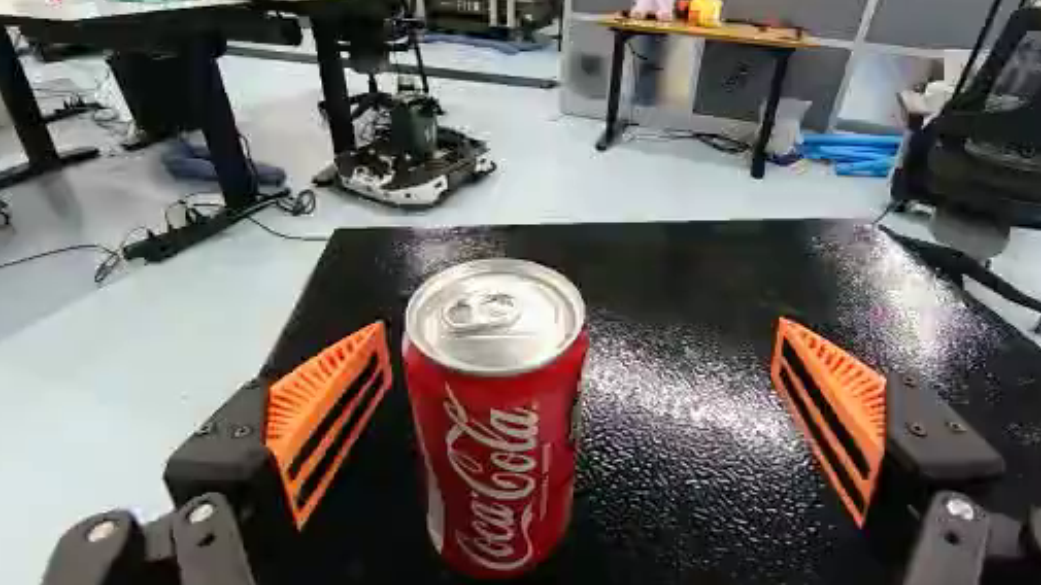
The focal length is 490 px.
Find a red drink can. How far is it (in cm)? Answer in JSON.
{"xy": [497, 423], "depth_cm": 14.7}
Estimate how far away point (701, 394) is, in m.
0.267
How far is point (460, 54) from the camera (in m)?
4.757
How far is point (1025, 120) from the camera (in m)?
1.369
